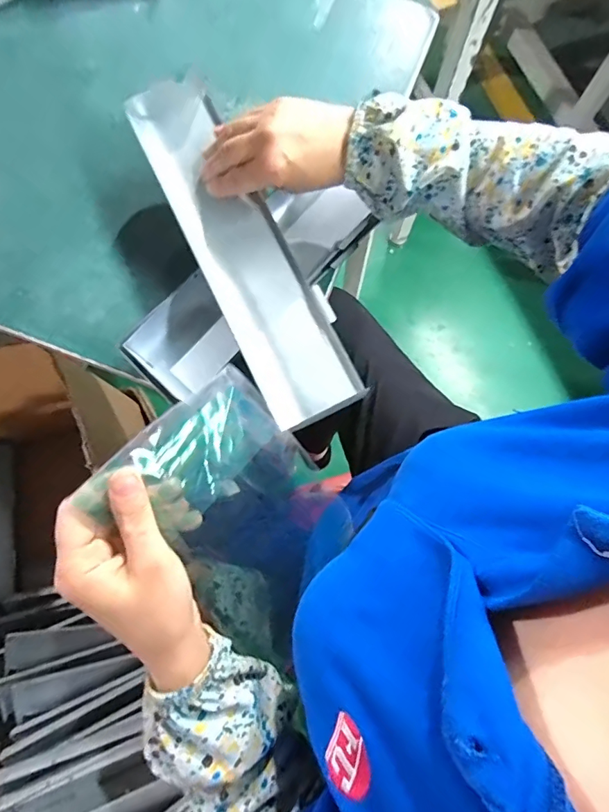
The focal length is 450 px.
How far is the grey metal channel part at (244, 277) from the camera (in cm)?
37.9
